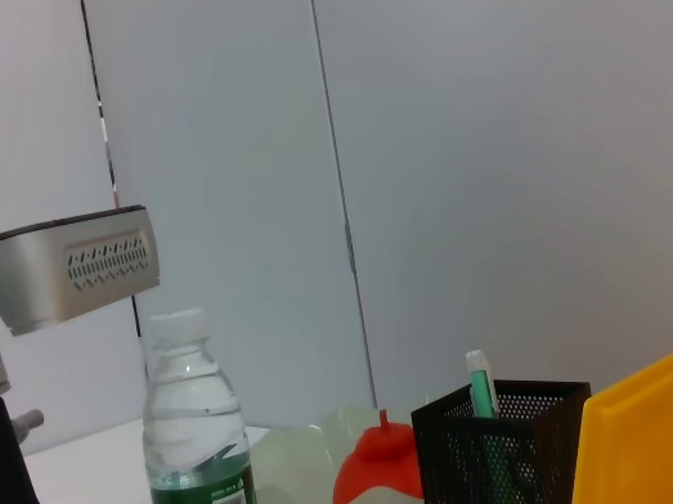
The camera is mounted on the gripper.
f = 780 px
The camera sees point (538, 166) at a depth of 584 mm.
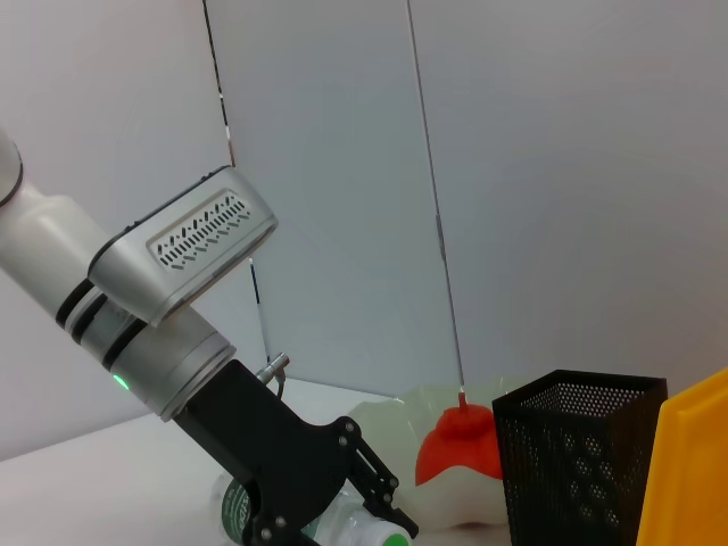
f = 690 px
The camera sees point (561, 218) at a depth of 596 mm.
